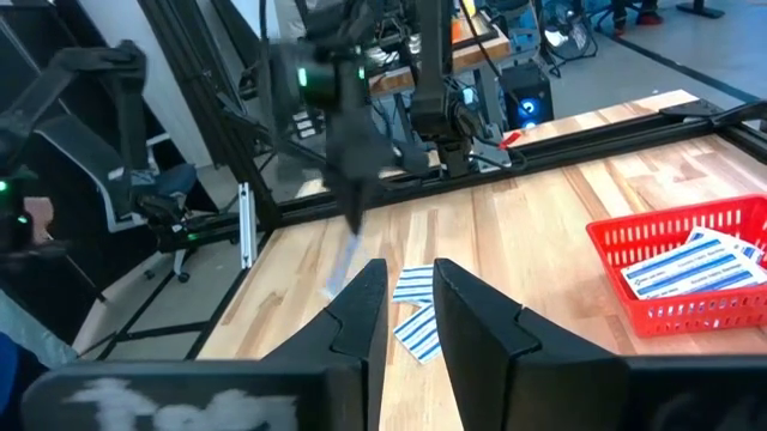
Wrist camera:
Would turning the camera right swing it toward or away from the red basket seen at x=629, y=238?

Toward

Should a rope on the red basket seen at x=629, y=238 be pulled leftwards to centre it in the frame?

Yes

